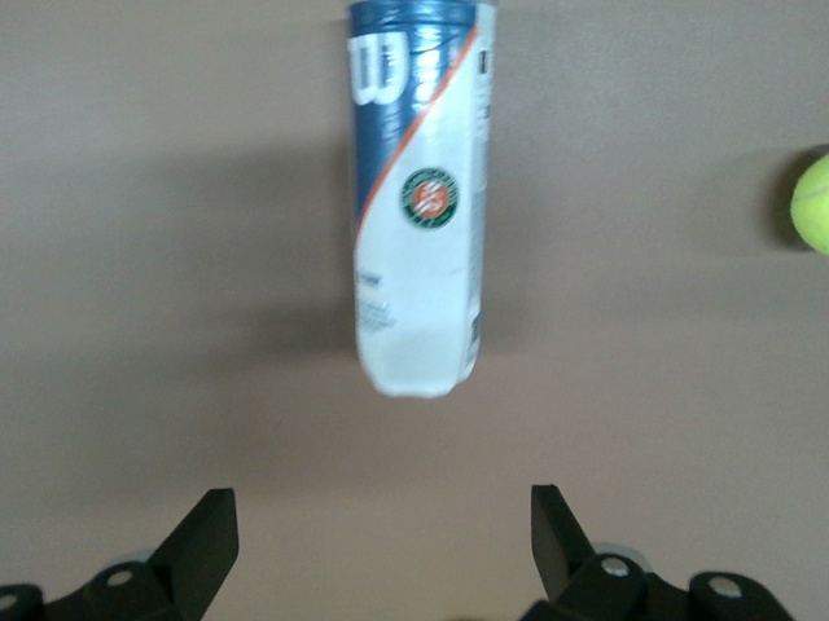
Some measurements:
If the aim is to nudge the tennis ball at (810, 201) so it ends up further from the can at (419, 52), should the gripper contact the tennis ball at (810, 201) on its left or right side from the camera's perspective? left
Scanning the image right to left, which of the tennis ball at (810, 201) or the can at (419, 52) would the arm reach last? the can
